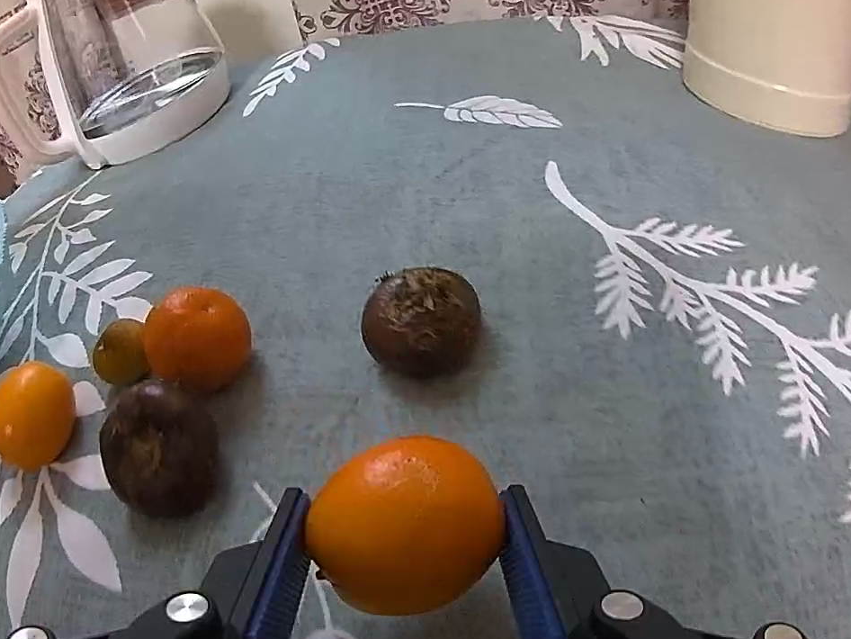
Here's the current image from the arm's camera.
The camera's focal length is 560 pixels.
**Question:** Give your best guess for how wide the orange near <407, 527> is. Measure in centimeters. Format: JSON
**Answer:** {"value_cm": 3.9}

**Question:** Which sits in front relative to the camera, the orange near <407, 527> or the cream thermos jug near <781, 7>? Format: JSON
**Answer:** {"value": "orange"}

